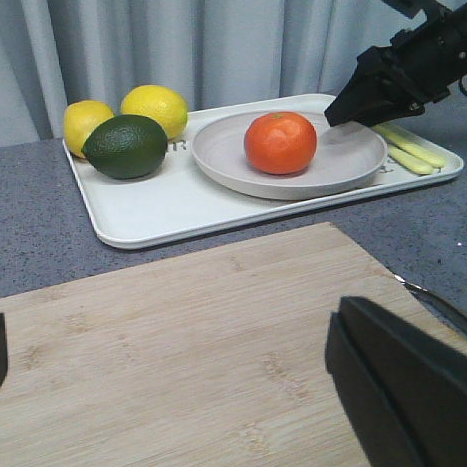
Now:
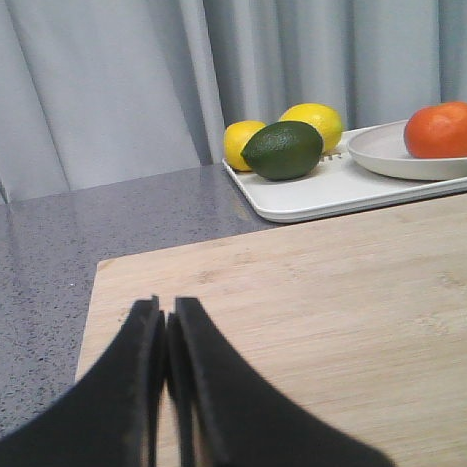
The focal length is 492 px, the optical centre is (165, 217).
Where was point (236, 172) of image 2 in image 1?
[77, 161]
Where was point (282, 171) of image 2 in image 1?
[125, 171]
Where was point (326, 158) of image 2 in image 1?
[171, 147]
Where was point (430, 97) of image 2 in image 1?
[271, 79]
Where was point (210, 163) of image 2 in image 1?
[49, 137]
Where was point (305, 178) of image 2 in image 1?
[149, 178]
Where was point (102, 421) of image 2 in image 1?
on the gripper
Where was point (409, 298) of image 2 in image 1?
[236, 396]
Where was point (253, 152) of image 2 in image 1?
[94, 151]
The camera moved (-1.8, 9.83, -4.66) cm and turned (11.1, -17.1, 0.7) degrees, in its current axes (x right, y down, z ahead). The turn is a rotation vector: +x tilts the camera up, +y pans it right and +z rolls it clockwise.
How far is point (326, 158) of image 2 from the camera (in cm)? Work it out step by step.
Same point in image 1: (171, 147)
Lens distortion: small
Corrected for the turn = (171, 147) rotated by (-11.1, 17.1, -0.7) degrees = (322, 241)
Shift in y = 241 − 158 = 83 px
Pixels from centre = 241 − 217 = 24 px
Depth = (focal length × move down − pixels from centre × move ahead) / shift = (492 × 9.83 − 24 × (-4.66)) / 83 = (4836.36 − (-111.84)) / 83 = 4948.2 / 83 = 59.6 cm
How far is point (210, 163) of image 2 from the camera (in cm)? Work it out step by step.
Same point in image 1: (49, 137)
Lens distortion: small
Corrected for the turn = (49, 137) rotated by (-11.1, 17.1, -0.7) degrees = (199, 235)
Shift in y = 235 − 163 = 72 px
Pixels from centre = 235 − 217 = 18 px
Depth = (focal length × move down − pixels from centre × move ahead) / shift = (492 × 9.83 − 18 × (-4.66)) / 72 = (4836.36 − (-83.88)) / 72 = 4920.24 / 72 = 68.3 cm
